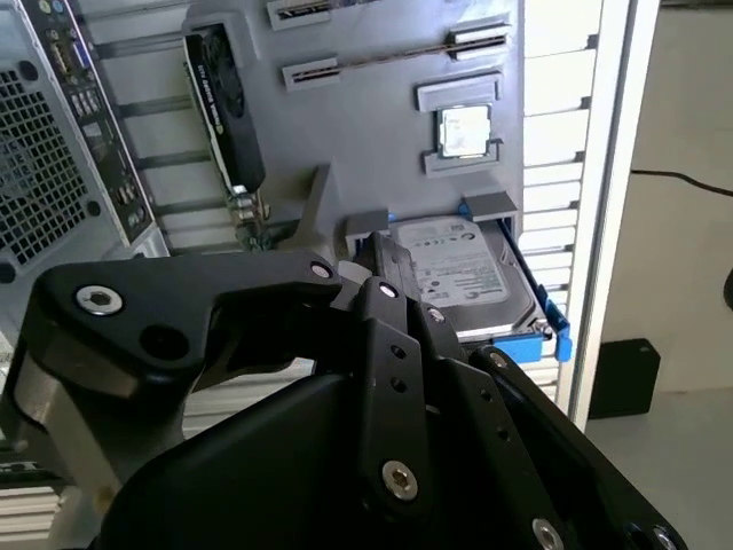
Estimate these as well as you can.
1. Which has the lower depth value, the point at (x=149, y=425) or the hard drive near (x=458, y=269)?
The point at (x=149, y=425)
